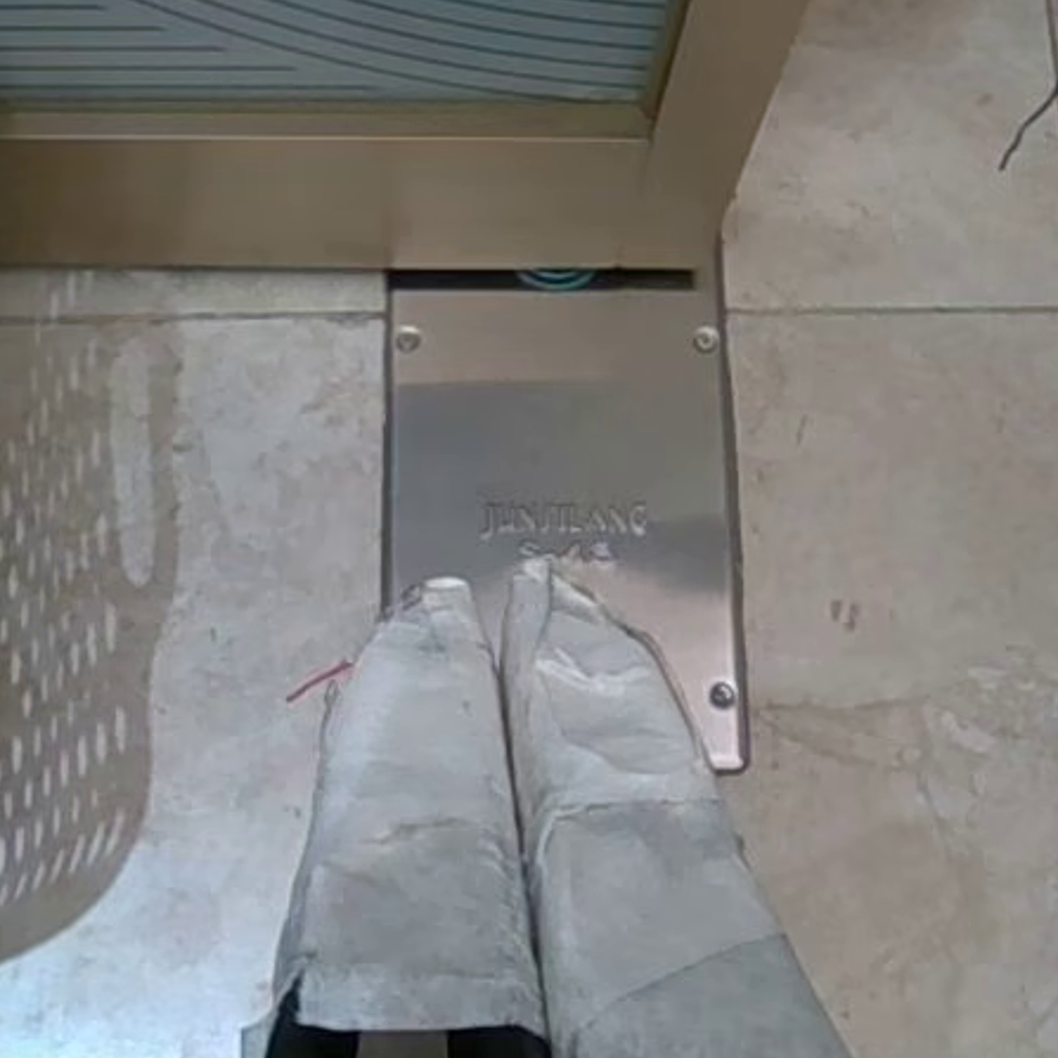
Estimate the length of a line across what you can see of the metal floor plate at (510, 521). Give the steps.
True size ≈ 15.5 cm
Edge pixels: (381, 525), (736, 516)
Apparent size = sqrt((736 - 381)^2 + (525 - 516)^2) = 355 px
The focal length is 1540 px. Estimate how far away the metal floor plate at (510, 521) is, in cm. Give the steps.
Depth = focal length * true size / apparent size = 1540 * 15.5 / 355 = 67.2 cm
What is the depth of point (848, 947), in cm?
64.6
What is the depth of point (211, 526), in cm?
67.7
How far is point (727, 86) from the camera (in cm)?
54.2
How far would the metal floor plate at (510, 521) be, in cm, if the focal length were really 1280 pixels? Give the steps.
Depth = focal length * true size / apparent size = 1280 * 15.5 / 355 = 55.9 cm
